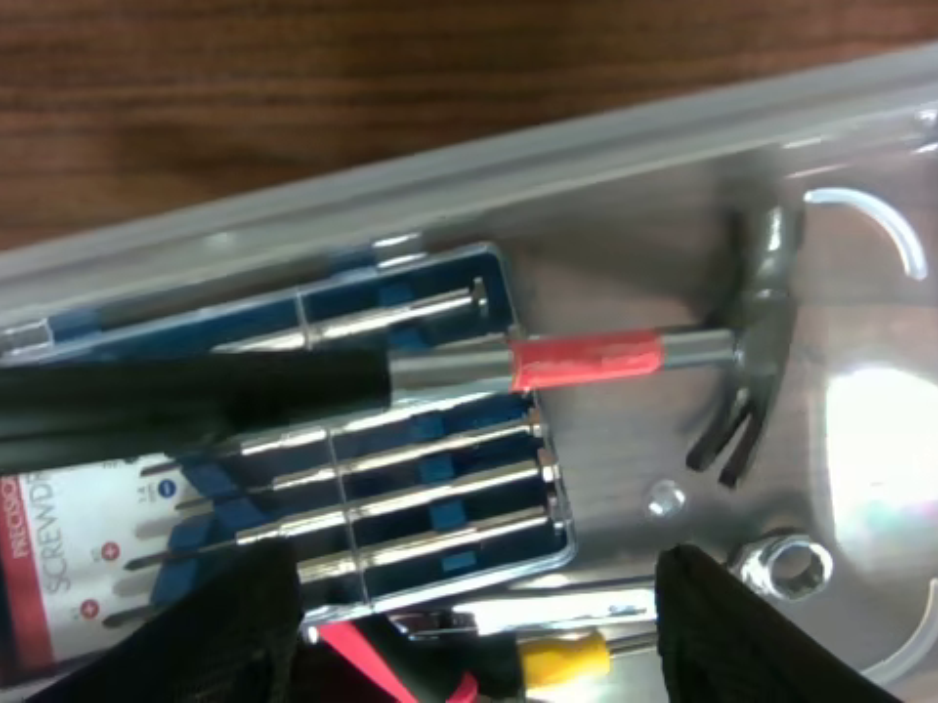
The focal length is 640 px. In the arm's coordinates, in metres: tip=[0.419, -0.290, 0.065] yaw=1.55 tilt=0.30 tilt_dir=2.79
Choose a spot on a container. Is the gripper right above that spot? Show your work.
Container: at (927, 145)
Where the gripper would land: (457, 471)
Error right in the image ~ 0.115 m
Error up in the image ~ 0.075 m
Image right, in the arm's axes = (cos(yaw), sin(yaw)) = (cos(1.55), sin(1.55)) = (0.021, 1.000)
Image up, in the arm's axes = (-sin(yaw), cos(yaw)) = (-1.000, 0.021)
Move = error right * image right + error up * image up = 0.115 * (0.021, 1.000) + 0.075 * (-1.000, 0.021) = (-0.073, 0.117) m
Target = tip + move = (0.419, -0.290) + (-0.073, 0.117) = (0.346, -0.173) m
Length of the move = sqrt((-0.073)**2 + 0.117**2) = 0.138 m
Lined up (within 0.02 m)? 0.138 >= 0.02, so no
